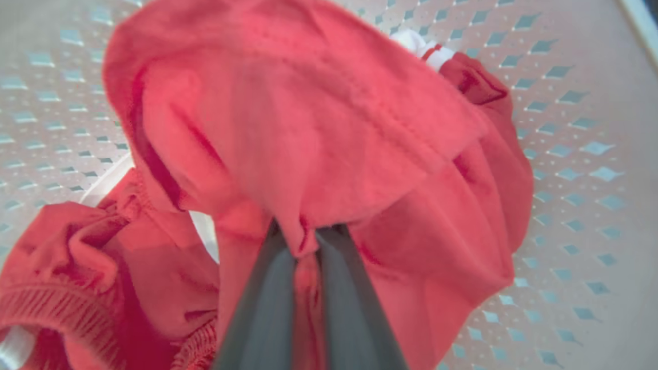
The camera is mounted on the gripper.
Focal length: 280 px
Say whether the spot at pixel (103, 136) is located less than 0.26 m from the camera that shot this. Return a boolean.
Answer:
True
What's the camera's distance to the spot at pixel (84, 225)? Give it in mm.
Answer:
150 mm
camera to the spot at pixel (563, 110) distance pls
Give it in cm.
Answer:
12.3 cm
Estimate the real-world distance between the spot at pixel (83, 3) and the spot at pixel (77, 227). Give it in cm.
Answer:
11.7 cm
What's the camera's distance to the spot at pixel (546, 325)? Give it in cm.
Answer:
12.4 cm
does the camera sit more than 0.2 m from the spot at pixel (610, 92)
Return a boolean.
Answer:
False
